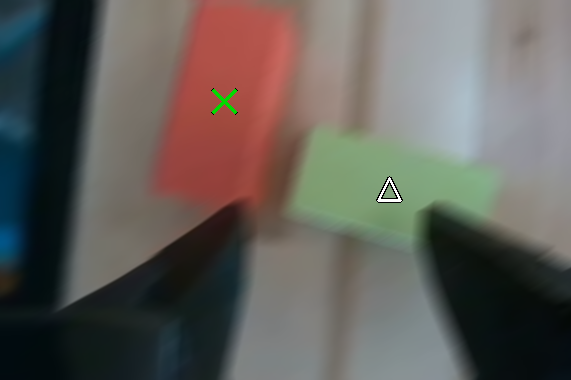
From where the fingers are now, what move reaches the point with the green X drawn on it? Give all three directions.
32 millimetres to the left, 25 millimetres up and 25 millimetres forward
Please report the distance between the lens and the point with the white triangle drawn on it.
about 129 millimetres
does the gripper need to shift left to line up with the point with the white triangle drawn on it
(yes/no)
no
